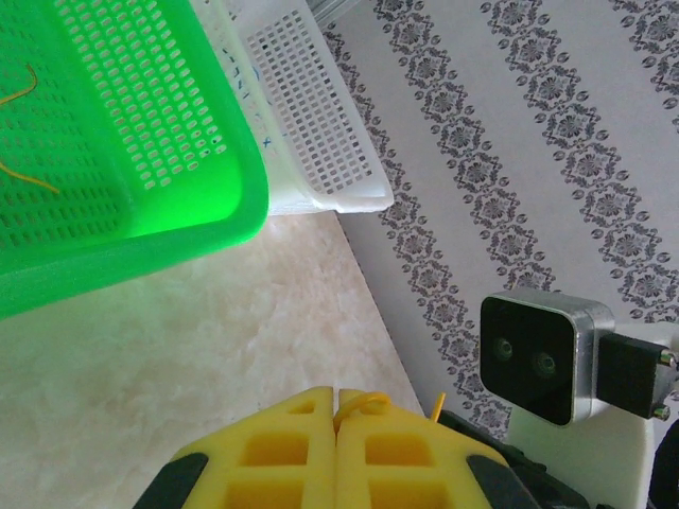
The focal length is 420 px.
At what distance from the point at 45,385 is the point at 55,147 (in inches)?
5.81

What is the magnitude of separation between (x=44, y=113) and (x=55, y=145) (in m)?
0.02

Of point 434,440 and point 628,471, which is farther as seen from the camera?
point 628,471

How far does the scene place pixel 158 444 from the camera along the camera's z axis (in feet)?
0.81

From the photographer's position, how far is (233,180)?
27.9 cm

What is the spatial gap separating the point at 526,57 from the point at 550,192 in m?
0.19

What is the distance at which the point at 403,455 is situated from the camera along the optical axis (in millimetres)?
73

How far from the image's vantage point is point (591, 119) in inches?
21.83

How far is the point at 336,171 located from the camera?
550mm

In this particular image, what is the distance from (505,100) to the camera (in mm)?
595

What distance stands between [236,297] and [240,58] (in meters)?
0.19

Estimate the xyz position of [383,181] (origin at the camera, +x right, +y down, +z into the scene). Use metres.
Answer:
(0.065, -0.097, 0.533)

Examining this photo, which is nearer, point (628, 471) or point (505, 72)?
point (628, 471)

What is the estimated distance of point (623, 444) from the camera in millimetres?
138

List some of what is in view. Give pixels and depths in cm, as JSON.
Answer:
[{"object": "green basket", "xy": [127, 212], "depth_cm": 29.1}]

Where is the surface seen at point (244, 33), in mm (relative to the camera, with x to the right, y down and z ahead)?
(-120, -306, 565)

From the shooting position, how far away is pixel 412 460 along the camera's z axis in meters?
0.07

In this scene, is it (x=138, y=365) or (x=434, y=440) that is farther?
(x=138, y=365)
